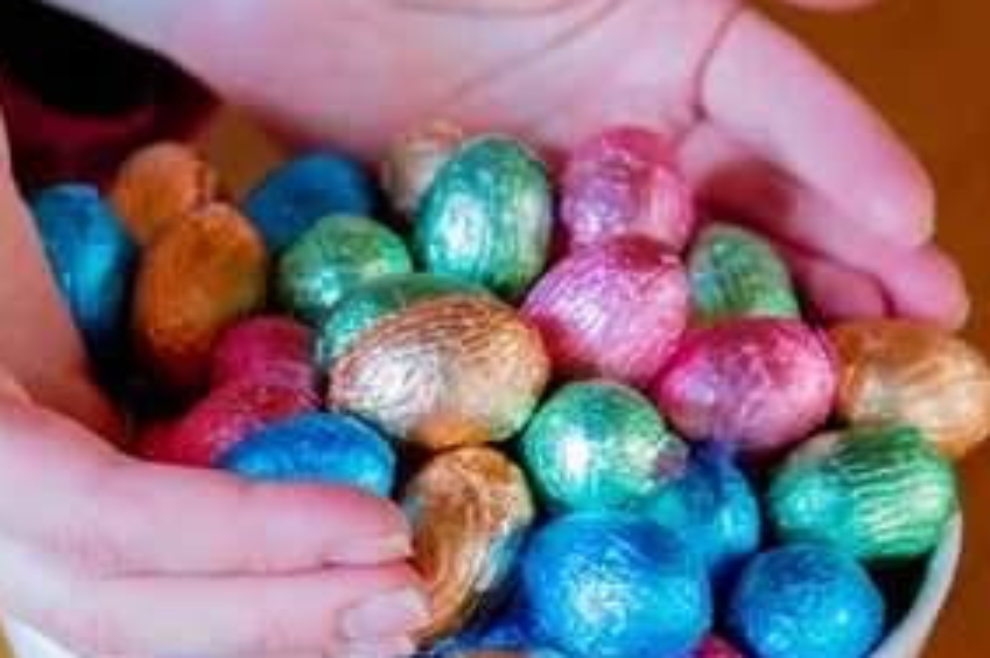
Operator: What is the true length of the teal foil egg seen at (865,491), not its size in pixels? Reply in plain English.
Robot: I make the teal foil egg seen at (865,491) about 2.9 centimeters.
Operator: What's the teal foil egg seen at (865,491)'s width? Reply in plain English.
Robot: Around 2.0 centimeters across.
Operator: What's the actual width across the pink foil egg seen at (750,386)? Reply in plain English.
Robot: My estimate is 2.1 centimeters.
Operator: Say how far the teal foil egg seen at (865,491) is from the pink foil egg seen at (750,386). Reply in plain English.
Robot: It's about 2.7 centimeters.
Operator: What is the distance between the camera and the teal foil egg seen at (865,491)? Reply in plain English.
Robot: It's about 52.3 centimeters away.
